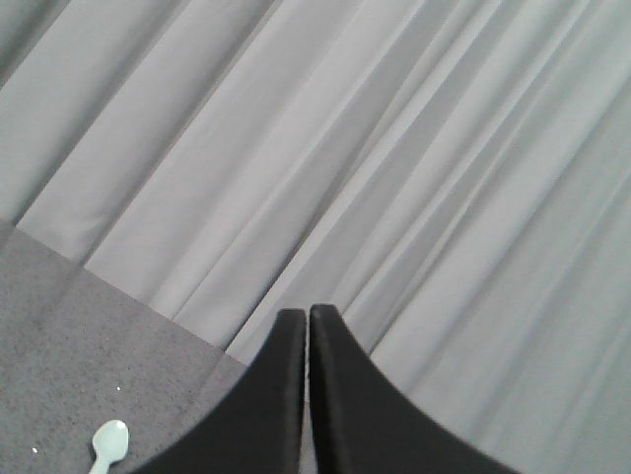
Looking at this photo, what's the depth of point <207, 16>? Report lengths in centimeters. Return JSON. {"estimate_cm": 78.0}
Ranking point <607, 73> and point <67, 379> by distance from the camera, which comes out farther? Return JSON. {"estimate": "point <607, 73>"}
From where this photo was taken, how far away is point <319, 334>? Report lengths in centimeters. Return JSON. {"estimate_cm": 10.3}
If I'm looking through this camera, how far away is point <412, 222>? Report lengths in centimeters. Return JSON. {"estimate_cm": 86.8}
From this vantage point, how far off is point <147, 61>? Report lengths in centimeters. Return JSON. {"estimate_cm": 77.6}
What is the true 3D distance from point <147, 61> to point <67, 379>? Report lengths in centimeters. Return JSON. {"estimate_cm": 48.7}
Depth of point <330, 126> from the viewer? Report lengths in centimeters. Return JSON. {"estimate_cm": 80.2}
